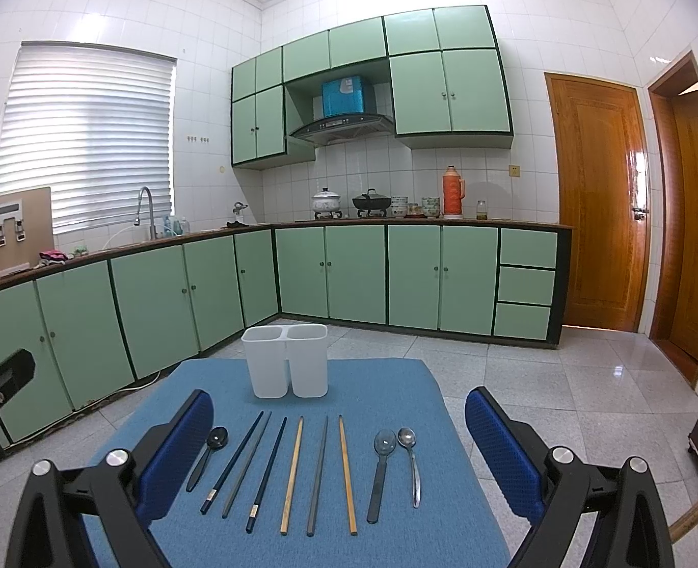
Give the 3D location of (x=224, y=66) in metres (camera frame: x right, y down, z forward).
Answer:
(-1.176, -2.147, 2.329)

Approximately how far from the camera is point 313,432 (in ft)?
1.49

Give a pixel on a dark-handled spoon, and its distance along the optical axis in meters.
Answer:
(381,471), 0.360 meters

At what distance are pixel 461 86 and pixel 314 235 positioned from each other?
1.51m

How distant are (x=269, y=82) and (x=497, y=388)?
2824 millimetres

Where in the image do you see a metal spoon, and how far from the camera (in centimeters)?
(411, 464), 37.0 centimeters

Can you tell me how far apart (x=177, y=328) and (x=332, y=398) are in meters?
1.47

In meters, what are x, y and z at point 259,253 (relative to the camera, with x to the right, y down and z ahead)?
(-0.687, -0.237, 2.330)

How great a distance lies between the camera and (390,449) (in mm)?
399

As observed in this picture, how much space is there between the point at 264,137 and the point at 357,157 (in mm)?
829

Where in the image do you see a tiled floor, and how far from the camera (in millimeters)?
[568, 387], 1286 millimeters

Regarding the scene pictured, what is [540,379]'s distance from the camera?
1.41 metres

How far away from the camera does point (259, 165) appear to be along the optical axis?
2.75 m

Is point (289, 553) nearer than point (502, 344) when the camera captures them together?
Yes

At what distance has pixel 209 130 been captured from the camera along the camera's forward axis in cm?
232.9

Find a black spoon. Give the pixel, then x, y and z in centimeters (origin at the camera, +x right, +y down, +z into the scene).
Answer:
(218, 437), at (-20.1, 23.7, 41.3)

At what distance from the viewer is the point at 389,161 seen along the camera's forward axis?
2470 millimetres

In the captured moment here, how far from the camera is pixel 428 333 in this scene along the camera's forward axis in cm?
207.9

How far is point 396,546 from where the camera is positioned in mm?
242

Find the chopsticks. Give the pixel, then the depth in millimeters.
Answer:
[293,474], 356 millimeters

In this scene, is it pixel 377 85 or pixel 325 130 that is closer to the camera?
pixel 325 130
